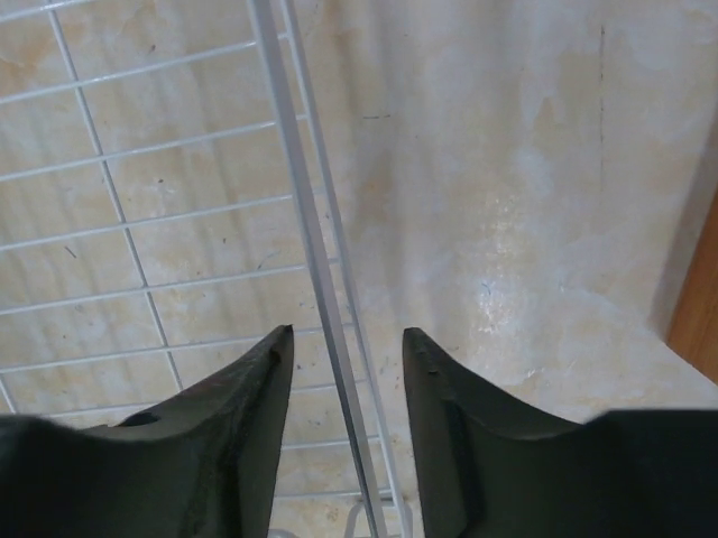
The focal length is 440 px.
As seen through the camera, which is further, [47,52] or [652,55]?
[47,52]

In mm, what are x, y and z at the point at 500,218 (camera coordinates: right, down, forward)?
(65, -25, 201)

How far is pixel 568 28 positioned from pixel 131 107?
0.194m

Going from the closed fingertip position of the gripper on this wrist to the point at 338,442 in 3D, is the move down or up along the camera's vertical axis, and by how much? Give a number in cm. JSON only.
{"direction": "down", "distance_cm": 7.3}

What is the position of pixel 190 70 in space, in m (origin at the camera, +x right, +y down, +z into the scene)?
(-0.076, -0.091, 0.195)

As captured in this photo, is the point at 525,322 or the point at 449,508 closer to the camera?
the point at 449,508

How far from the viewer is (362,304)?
21.8 centimetres

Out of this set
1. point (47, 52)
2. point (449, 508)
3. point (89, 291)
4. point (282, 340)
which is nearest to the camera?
point (449, 508)

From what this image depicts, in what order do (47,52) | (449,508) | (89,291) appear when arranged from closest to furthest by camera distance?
(449,508)
(47,52)
(89,291)

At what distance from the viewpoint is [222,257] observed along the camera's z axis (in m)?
0.218

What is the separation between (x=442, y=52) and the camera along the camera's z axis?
0.184 m

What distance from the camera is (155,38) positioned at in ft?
0.634

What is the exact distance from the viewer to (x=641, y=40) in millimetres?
177

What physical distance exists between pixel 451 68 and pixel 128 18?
144 mm

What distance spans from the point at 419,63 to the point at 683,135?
0.117 metres

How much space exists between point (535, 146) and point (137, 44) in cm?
18.2

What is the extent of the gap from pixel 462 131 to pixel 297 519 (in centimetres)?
23.4

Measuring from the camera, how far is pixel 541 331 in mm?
214

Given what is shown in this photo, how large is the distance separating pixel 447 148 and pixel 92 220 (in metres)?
0.177

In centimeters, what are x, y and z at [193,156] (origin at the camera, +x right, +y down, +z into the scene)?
(-7.8, -5.5, 20.6)

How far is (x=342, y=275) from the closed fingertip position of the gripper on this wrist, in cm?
6.9

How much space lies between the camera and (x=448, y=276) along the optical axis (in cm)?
21.0

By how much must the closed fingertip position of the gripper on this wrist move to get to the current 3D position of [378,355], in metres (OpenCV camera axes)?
(0.014, 0.022, 0.076)

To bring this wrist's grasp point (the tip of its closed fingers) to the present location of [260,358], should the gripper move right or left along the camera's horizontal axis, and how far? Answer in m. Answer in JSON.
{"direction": "left", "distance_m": 0.021}

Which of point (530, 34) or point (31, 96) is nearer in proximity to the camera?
point (530, 34)

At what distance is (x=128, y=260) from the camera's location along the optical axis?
0.732ft

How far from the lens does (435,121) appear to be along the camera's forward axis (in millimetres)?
192
